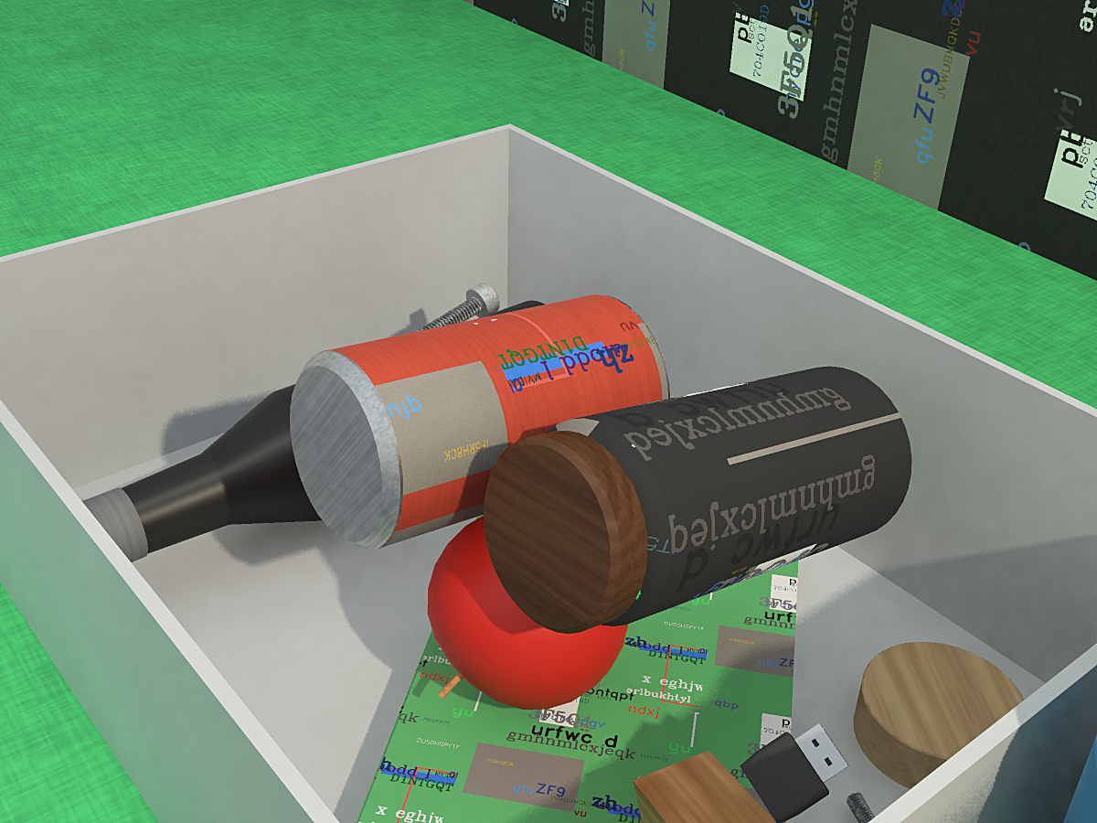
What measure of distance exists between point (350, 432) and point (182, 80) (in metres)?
0.747

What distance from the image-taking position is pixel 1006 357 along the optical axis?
701mm

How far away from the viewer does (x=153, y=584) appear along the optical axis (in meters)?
0.521

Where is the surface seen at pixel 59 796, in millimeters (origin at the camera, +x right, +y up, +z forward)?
(-168, -132, 435)

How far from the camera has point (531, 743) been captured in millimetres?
433

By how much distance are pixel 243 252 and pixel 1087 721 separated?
399 mm

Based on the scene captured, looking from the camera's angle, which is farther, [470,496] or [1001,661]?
[1001,661]

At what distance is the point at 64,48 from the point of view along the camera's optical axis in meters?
1.105

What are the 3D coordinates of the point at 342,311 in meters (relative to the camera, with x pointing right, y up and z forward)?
(-0.102, 0.050, 0.627)

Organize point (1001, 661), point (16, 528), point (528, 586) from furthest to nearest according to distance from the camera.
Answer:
1. point (1001, 661)
2. point (16, 528)
3. point (528, 586)

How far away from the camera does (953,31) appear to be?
0.810 meters

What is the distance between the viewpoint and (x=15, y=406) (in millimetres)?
538

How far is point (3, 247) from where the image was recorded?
0.781 meters

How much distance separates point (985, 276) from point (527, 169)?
0.318m

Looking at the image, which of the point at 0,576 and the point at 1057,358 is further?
the point at 1057,358

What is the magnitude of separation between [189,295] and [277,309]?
4.7 centimetres

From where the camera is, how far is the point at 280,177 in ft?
2.891
